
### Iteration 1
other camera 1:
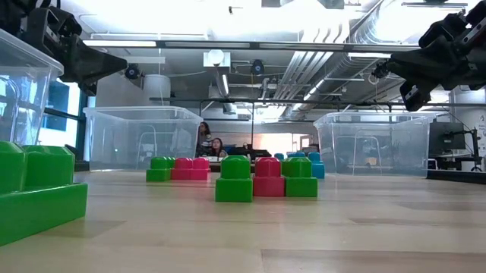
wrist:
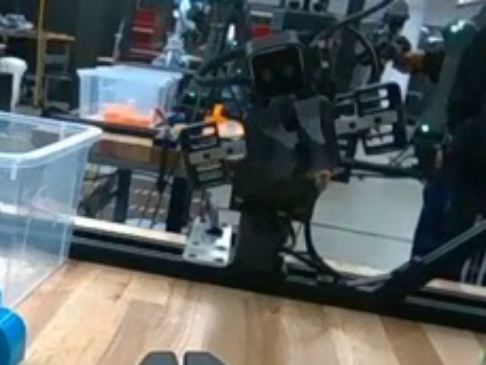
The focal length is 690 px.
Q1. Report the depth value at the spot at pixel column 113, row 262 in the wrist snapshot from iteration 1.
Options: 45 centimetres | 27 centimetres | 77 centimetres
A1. 77 centimetres

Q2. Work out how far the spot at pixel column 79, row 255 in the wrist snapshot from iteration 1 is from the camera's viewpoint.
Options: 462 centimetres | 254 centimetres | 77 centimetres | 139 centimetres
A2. 77 centimetres


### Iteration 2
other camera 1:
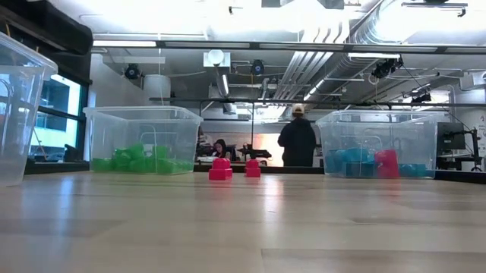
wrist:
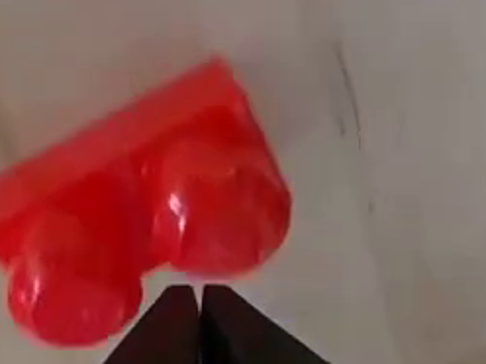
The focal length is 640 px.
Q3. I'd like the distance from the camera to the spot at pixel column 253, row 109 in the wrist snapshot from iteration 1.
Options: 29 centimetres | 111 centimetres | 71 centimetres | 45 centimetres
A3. 71 centimetres

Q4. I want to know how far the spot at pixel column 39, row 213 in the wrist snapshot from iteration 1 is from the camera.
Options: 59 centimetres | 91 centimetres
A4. 59 centimetres

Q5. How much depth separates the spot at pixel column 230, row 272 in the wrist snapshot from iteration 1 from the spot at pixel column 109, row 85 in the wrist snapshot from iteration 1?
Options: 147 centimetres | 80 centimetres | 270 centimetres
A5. 147 centimetres

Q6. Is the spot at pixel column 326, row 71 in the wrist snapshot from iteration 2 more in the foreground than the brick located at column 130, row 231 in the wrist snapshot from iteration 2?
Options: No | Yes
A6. No

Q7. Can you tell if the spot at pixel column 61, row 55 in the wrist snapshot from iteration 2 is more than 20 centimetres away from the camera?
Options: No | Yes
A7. No

